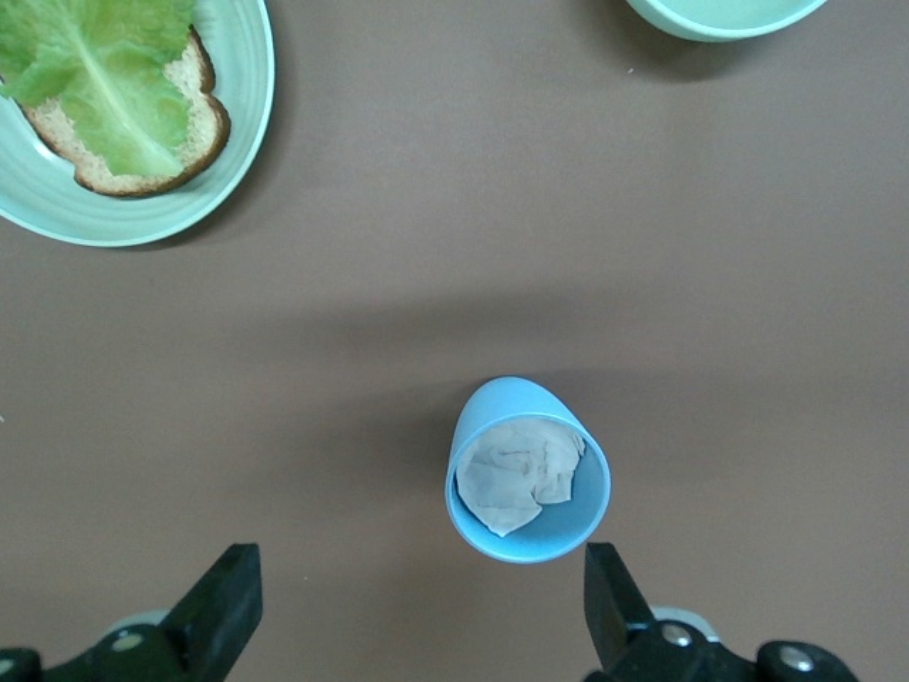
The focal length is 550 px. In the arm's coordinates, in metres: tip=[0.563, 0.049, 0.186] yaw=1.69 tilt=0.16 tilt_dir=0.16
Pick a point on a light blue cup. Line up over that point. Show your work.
Light blue cup: pixel (506, 398)
Where the gripper would land: (440, 369)
Offset right in the image: about 0.037 m
Offset up in the image: about 0.000 m
Image right, in the arm's axes = (cos(yaw), sin(yaw)) = (cos(1.69), sin(1.69)) = (-0.119, 0.993)
Image up, in the arm's axes = (-sin(yaw), cos(yaw)) = (-0.993, -0.119)
Move = offset right * image right + offset up * image up = 0.037 * (-0.119, 0.993) + 0.000 * (-0.993, -0.119) = (-0.004, 0.037) m
Goal = tip + move = (0.563, 0.049) + (-0.004, 0.037) = (0.559, 0.086) m
Length of the move = sqrt((-0.004)^2 + 0.037^2) = 0.037 m
Lined up before moving (within 0.02 m)? 0.037 >= 0.02, so no
